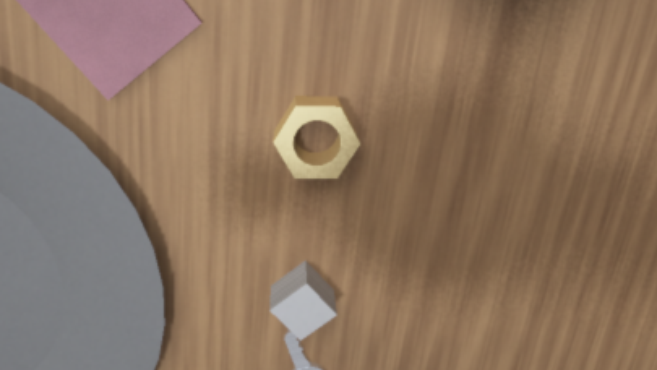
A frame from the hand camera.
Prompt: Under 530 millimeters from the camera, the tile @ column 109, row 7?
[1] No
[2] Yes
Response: 2

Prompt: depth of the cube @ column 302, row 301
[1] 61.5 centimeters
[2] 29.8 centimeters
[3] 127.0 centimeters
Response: 2

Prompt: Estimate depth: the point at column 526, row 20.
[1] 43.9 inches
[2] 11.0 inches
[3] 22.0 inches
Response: 2

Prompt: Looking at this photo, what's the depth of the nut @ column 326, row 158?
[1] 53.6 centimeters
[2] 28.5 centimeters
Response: 2

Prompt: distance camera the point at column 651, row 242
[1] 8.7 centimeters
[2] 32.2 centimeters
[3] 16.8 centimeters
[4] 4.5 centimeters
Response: 2

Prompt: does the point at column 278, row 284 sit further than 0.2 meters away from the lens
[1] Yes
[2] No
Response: 1

